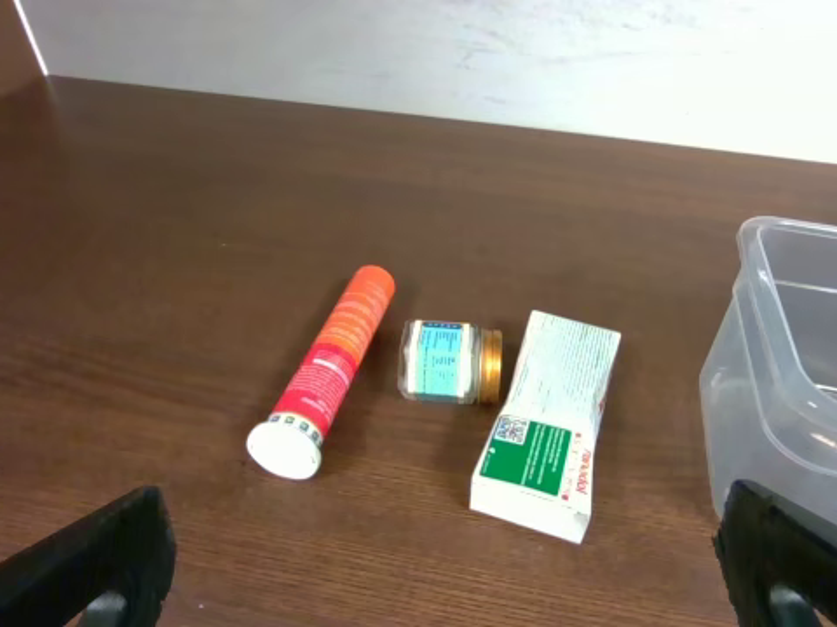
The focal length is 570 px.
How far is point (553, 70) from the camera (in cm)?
55.1
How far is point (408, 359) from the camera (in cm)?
28.5
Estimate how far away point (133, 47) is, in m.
0.60
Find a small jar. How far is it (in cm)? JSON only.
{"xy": [447, 349], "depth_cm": 28.4}
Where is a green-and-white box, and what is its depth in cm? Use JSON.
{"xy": [532, 476], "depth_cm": 24.1}
